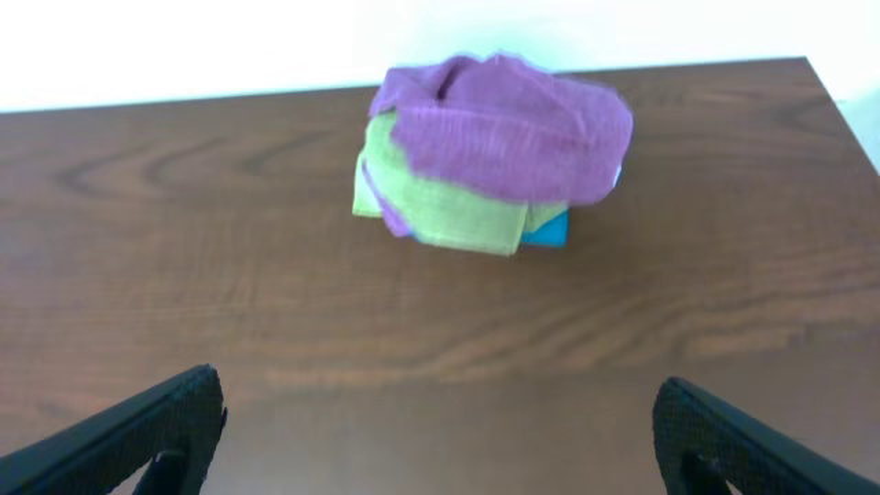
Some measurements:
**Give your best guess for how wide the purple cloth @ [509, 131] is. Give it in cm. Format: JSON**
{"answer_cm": 10.6}

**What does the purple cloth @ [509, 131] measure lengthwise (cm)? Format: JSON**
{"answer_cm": 20.1}

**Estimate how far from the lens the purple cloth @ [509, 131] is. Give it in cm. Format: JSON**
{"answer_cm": 32.5}

